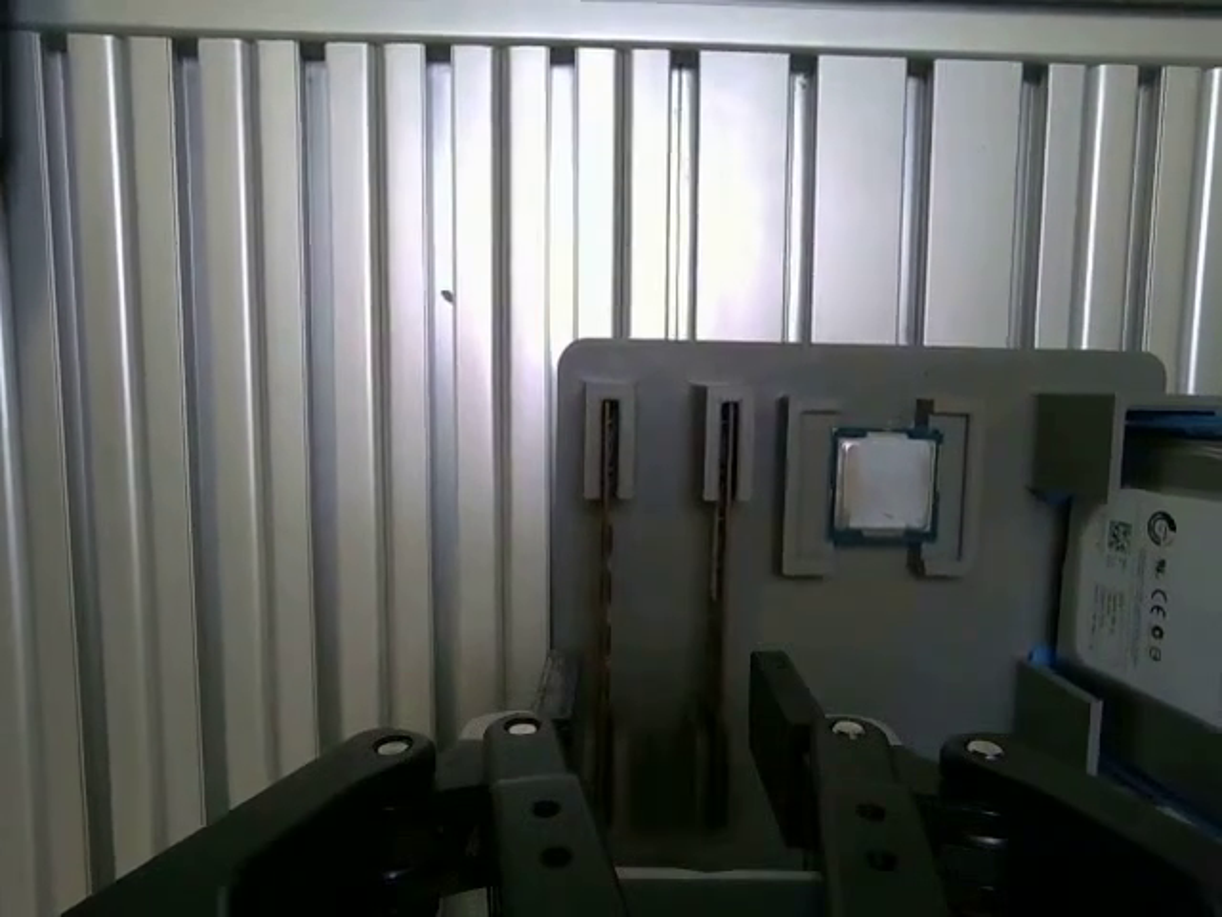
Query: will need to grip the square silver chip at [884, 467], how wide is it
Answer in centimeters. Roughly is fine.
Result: 3 cm
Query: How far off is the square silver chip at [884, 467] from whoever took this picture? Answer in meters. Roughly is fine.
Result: 0.24 m
